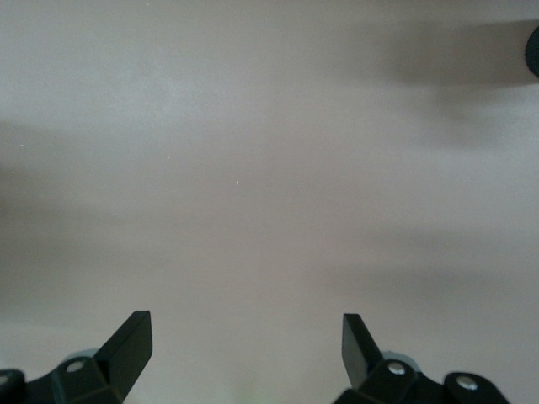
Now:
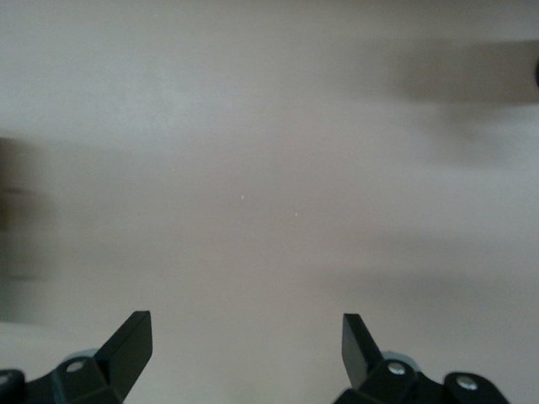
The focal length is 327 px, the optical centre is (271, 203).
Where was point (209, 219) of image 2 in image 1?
[205, 205]
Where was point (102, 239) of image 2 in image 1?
[100, 227]
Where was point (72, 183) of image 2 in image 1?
[69, 173]
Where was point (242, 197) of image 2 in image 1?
[238, 183]
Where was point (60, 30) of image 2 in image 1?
[53, 20]
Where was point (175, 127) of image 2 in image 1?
[170, 115]
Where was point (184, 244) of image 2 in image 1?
[181, 231]
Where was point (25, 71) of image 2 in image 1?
[20, 62]
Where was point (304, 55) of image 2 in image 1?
[295, 40]
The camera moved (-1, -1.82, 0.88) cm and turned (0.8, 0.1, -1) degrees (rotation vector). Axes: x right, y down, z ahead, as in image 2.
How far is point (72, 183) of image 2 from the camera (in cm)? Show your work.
Same point in image 1: (69, 173)
Lens distortion: small
Without the rotation = (69, 173) rotated by (-0.8, -0.1, 1) degrees = (69, 174)
Disparity in y = 174 - 183 = -9 px, too small to triangulate
Estimated depth: about 58.7 cm
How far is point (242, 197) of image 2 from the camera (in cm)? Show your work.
Same point in image 1: (238, 183)
Lens distortion: small
Without the rotation = (238, 183) rotated by (-0.8, -0.1, 1) degrees = (238, 187)
Disparity in y = 187 - 197 = -10 px
Pixels from centre = 187 - 203 = -16 px
Depth = (focal length * move down - pixels from centre * move ahead) / disparity = (327 * (-1.82) - (-16) * 0.88) / (-10) = (-595.14 - (-14.08)) / (-10) = -581.06 / (-10) = 58.1 cm
